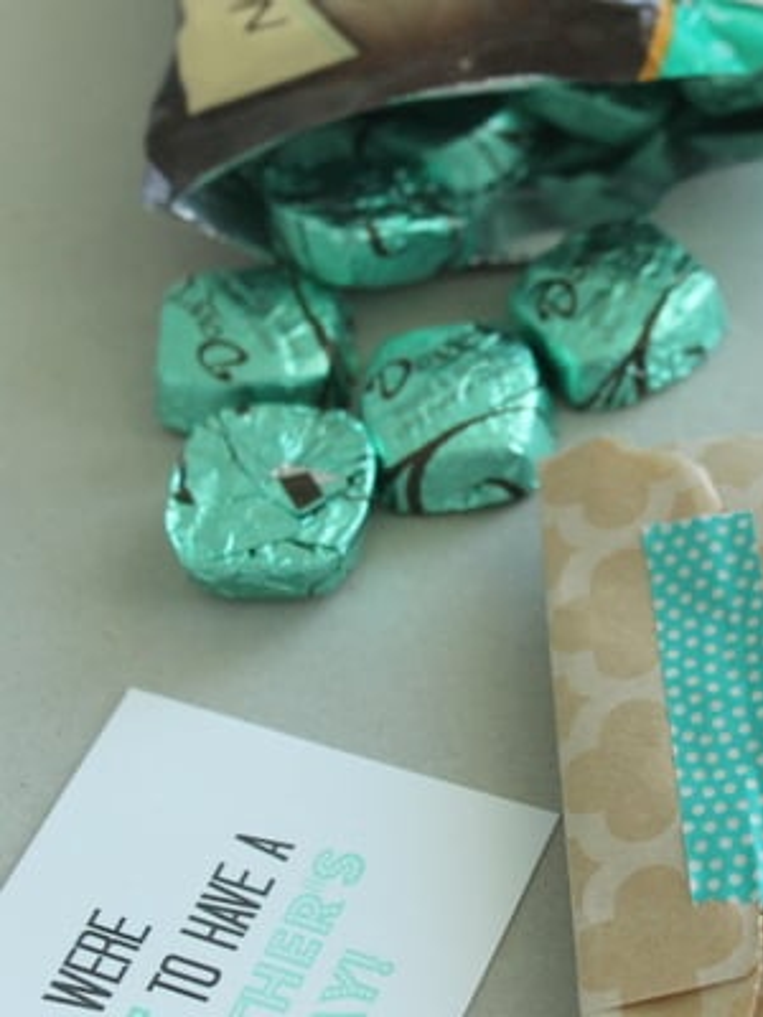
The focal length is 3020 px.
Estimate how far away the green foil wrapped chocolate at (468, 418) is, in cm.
43.4
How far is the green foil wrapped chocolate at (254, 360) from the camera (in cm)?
44.2
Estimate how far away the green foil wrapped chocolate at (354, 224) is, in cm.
44.8
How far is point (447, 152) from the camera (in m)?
0.454
